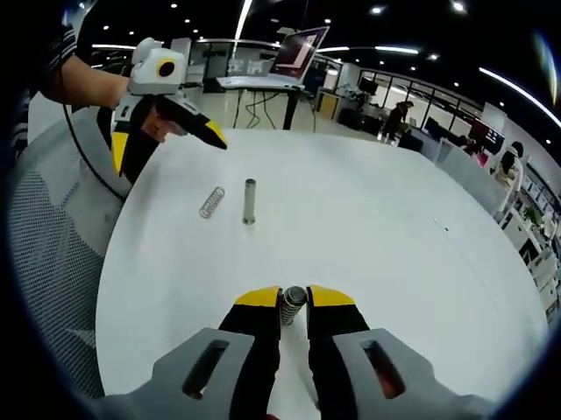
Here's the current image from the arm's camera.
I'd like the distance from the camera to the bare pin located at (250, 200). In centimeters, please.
21.0 centimeters

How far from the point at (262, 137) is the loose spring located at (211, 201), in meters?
0.311 meters

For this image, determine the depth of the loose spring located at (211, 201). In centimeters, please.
23.9 centimeters

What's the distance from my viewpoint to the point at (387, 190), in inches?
14.7 inches

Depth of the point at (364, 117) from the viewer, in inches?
153.4 inches

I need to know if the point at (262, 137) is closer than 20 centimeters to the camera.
No

